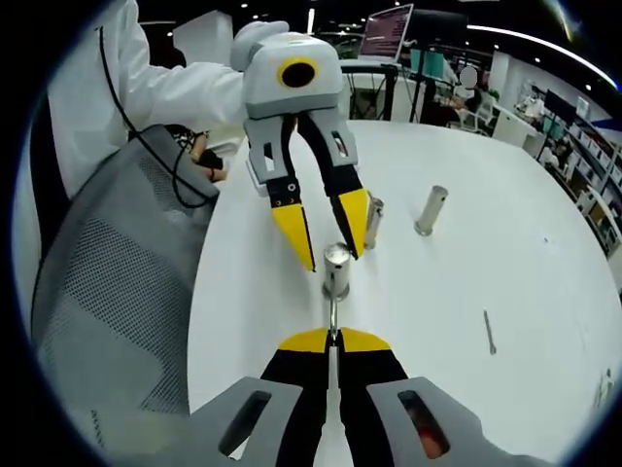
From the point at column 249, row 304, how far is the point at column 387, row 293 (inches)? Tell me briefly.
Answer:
Straight line: 5.4 inches.
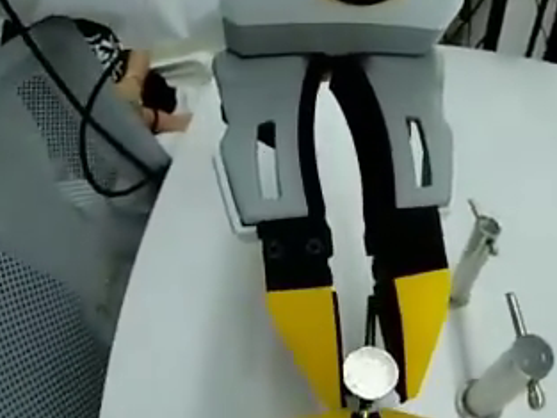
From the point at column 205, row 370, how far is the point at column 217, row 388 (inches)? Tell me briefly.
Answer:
Straight line: 0.5 inches.
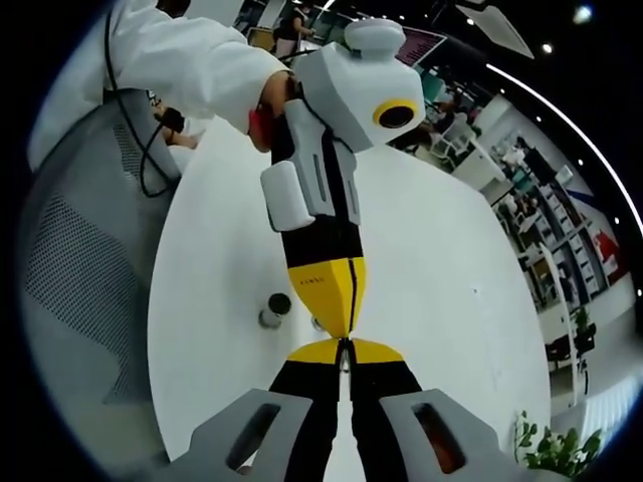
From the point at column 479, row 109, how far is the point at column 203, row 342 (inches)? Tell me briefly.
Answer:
Straight line: 247.4 inches.
